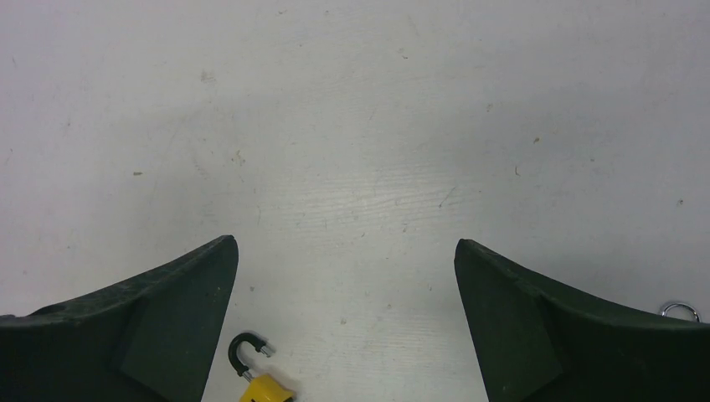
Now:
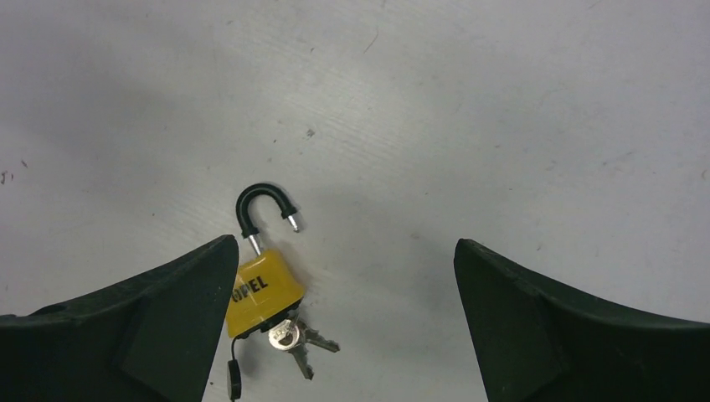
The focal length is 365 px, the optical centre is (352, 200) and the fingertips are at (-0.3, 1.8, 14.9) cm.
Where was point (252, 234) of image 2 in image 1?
[245, 371]
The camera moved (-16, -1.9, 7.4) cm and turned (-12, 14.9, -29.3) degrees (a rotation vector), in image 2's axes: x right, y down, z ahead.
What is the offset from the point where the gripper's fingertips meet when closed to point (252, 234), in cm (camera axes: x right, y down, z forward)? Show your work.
Same point in image 1: (245, 371)
Lens distortion: small
Corrected for the turn = (245, 371) rotated by (12, -14.9, 29.3) degrees = (84, 202)
Parallax in x = 84 - 252 = -168 px
Pixels from centre = 84 - 352 = -268 px
Depth = (focal length × move right - pixels from centre × move ahead) / parallax = (365 × (-16) - (-268) × 7.4) / (-168) = (-5840 - (-1983.2)) / (-168) = -3856.8 / (-168) = 23.0 cm
Right of the camera = (x - centre x) × depth / focal length = (252 - 352) × 23.0 / 365 = -6.3 cm
Down from the camera = (y - centre y) × depth / focal length = (234 - 200) × 23.0 / 365 = 2.1 cm
From the fingertips = (right, down, depth) - fingertips = (-6.3, 2.1, 23.0) - (-0.3, 1.8, 14.9) = (-6.0, 0.3, 8.1) cm
Is that point where the fingertips would close? no
